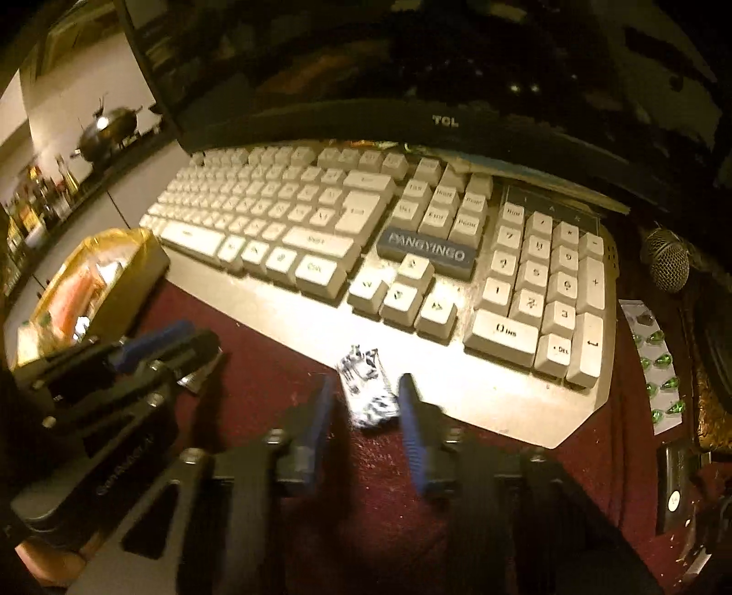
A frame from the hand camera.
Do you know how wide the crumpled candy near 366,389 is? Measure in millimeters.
About 19 mm.
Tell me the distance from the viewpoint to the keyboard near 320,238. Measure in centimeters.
Maybe 16.4 cm.
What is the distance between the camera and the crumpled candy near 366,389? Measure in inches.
4.5 in or so.
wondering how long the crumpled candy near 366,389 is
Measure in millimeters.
My estimate is 36 mm.
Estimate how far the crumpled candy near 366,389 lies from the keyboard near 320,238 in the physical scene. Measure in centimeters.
My estimate is 9.5 cm.
